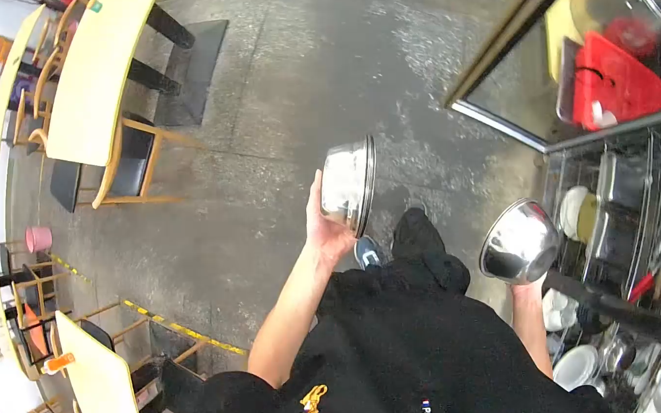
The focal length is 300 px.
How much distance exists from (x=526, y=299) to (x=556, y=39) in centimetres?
107.6

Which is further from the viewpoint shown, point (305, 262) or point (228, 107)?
point (228, 107)

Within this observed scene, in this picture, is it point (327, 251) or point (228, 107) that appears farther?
point (228, 107)

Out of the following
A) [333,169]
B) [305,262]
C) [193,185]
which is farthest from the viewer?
[193,185]

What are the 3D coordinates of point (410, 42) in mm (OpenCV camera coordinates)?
(398, -866, 1367)

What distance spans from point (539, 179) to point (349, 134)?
39.79 inches

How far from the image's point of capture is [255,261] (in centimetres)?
154.5

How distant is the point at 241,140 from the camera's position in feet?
4.977

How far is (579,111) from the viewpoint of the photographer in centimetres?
80.6

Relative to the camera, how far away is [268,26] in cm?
148.7

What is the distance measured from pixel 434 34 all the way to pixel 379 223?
106.1 cm

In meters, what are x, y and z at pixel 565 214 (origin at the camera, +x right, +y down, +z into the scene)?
(1.038, 0.036, 1.037)

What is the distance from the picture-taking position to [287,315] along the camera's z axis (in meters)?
0.437

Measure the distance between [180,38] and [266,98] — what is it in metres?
0.789

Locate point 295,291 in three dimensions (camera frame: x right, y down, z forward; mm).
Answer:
(-56, 131, 453)

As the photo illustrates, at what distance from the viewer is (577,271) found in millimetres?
1057

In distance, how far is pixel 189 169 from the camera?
4.975ft

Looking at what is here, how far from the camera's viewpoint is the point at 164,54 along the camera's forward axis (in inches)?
62.56

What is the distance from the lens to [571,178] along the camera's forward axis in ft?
3.540

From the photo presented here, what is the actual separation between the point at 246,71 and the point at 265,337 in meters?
1.498

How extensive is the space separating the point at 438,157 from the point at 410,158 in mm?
143

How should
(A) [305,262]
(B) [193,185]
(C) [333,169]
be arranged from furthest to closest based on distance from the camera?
(B) [193,185]
(A) [305,262]
(C) [333,169]
